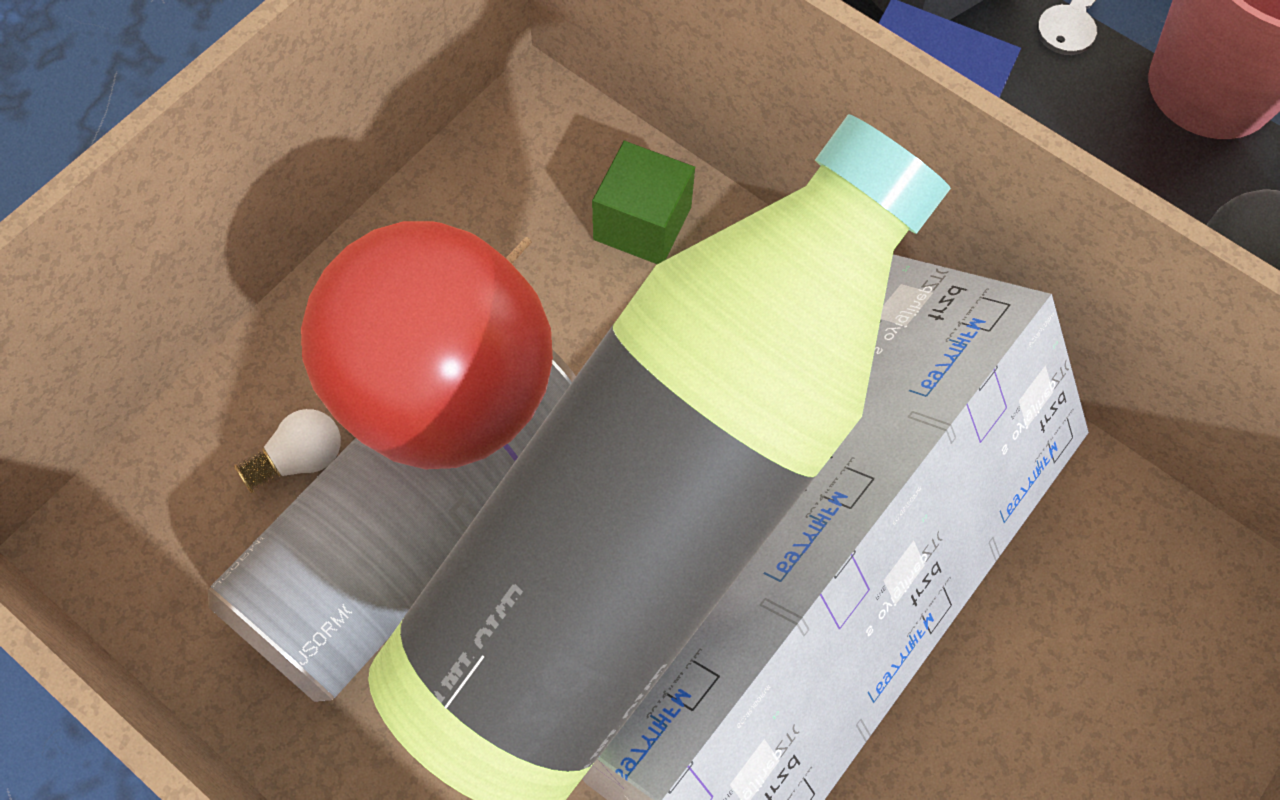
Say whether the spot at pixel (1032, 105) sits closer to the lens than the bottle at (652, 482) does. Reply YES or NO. NO.
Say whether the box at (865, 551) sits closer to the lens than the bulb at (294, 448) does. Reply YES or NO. YES.
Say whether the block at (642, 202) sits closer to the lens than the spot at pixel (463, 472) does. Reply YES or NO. NO.
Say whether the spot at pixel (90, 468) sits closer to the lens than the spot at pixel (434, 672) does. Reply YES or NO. NO.
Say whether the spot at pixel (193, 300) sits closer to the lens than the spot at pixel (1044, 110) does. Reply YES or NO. YES.
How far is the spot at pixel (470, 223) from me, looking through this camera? 50.6 centimetres.
